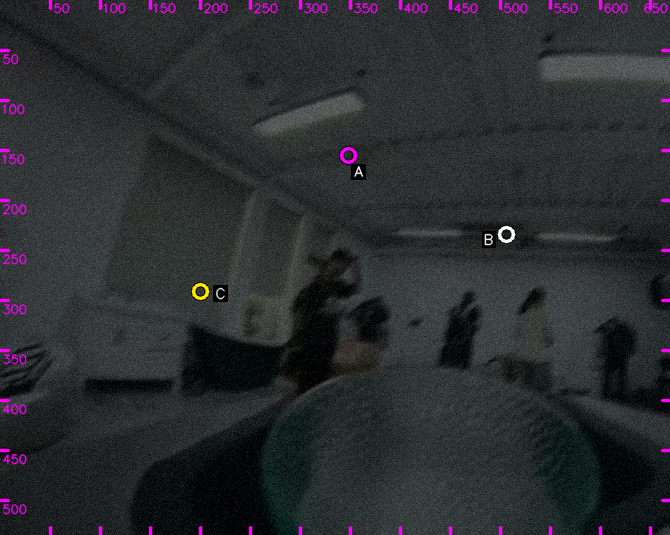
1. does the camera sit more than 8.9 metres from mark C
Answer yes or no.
No
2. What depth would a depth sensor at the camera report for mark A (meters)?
Approx. 3.25 metres
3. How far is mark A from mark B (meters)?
Approx. 2.99 metres
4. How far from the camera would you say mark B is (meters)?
Approx. 4.20 metres
